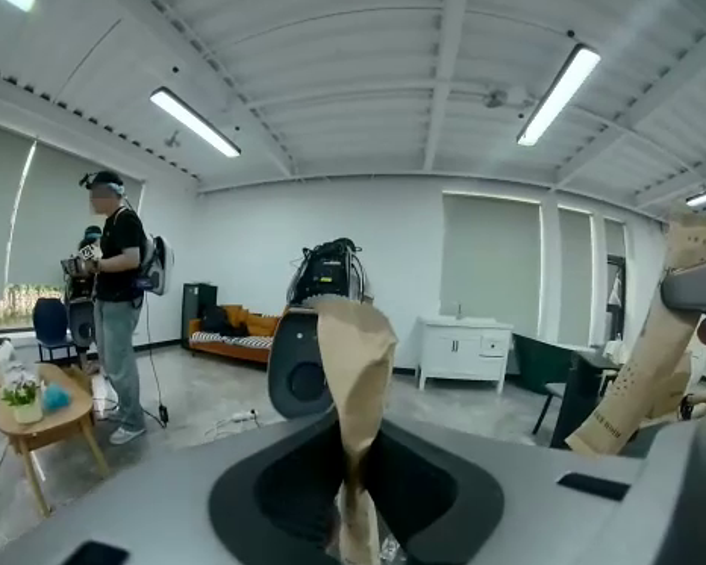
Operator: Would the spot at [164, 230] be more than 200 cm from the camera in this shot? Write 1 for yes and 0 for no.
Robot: 1
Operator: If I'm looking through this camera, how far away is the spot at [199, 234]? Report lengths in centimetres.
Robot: about 346.6 cm
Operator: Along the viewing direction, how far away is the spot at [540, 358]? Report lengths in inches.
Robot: about 78.1 in
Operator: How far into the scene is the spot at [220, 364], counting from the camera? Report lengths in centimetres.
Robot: about 252.6 cm
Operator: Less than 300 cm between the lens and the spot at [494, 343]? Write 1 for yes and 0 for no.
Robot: 1
